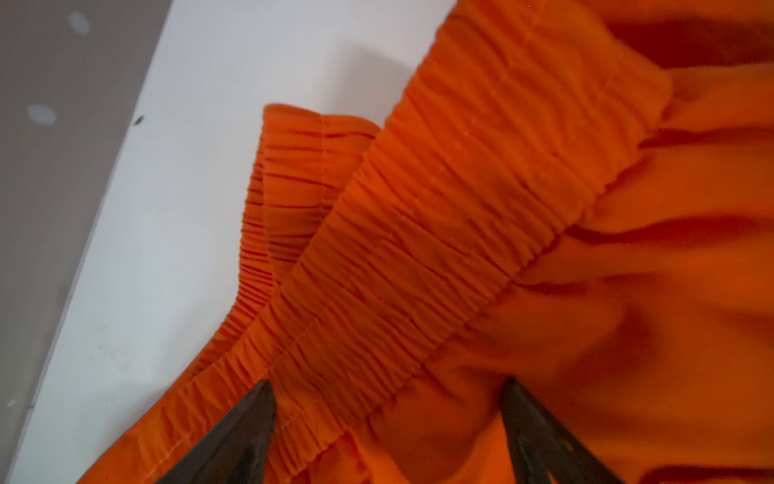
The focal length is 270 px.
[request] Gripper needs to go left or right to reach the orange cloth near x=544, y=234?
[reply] Right
